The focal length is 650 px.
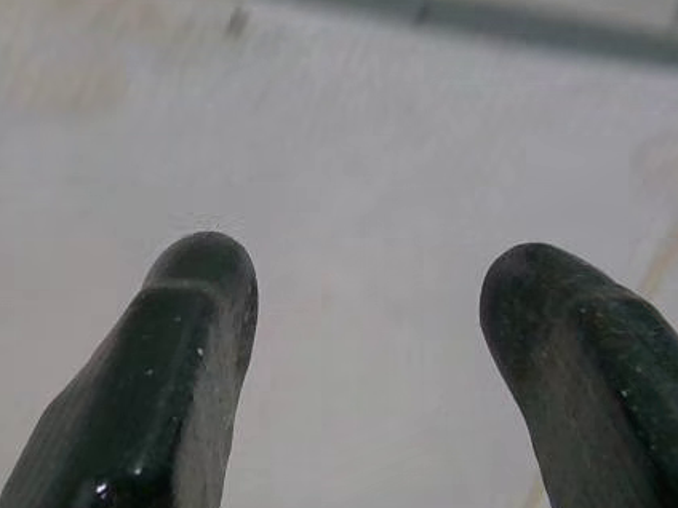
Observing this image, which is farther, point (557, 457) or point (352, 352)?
point (352, 352)

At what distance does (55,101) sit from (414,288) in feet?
0.45

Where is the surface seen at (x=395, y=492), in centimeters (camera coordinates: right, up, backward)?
(2.7, -11.3, -31.8)

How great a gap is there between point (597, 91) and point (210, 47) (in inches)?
4.80

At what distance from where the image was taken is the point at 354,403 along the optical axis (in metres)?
0.28

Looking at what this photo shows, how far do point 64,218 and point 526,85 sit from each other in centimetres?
15.2

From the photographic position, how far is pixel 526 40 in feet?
0.63

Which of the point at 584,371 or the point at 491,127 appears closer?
the point at 584,371

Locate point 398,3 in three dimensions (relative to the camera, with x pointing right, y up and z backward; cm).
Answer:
(1.7, 7.1, -18.0)

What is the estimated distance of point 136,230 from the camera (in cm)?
21.3

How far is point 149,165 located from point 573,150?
0.14m

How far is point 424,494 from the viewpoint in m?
0.32

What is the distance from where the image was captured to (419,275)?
0.793ft

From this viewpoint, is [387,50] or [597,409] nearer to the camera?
[597,409]

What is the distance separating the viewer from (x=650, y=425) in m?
0.06

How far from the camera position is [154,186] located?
0.20 meters

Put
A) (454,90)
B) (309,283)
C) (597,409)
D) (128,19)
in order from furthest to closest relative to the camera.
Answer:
(309,283)
(454,90)
(128,19)
(597,409)

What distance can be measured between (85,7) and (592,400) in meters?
0.16

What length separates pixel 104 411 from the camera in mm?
62

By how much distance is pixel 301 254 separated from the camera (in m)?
0.23

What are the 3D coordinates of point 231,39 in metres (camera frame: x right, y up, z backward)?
(-0.030, 0.061, -0.180)

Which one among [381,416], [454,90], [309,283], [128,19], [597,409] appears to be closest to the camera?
[597,409]

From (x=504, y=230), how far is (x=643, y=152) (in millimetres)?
54
